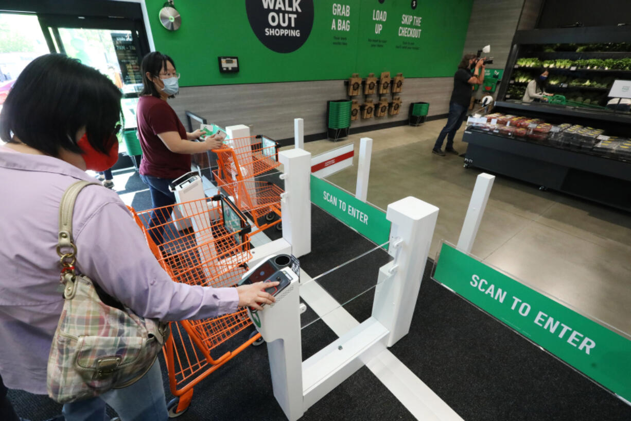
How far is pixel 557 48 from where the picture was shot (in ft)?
19.3

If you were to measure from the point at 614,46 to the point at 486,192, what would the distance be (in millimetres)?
5966

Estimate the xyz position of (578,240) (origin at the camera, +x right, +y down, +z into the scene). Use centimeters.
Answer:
(296, 34, 319)

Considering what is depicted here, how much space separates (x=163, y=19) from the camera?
4.03m

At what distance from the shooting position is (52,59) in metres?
0.74

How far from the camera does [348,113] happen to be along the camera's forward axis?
6.35 meters

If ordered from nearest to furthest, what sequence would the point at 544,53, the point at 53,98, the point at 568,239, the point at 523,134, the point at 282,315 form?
the point at 53,98, the point at 282,315, the point at 568,239, the point at 523,134, the point at 544,53

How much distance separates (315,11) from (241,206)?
451 cm

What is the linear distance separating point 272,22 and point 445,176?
4.03 meters

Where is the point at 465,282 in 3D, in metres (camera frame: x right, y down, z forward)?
(0.73, 0.35, 1.38)

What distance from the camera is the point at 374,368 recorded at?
1.85 m

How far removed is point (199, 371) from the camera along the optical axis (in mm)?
1811

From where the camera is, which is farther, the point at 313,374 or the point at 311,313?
the point at 311,313

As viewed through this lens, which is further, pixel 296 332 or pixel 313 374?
pixel 313 374

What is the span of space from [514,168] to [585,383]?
11.9 ft

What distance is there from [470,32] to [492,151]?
5835mm

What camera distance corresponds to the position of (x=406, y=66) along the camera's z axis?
742cm

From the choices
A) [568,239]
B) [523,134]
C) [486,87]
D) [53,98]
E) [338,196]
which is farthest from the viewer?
[486,87]

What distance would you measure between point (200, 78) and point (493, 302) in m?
5.03

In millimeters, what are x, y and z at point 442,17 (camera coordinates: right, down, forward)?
(3379, -5126, 7551)

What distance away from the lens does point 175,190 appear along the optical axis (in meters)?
2.07

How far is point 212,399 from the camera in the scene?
66.6 inches

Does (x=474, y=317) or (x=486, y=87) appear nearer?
(x=474, y=317)
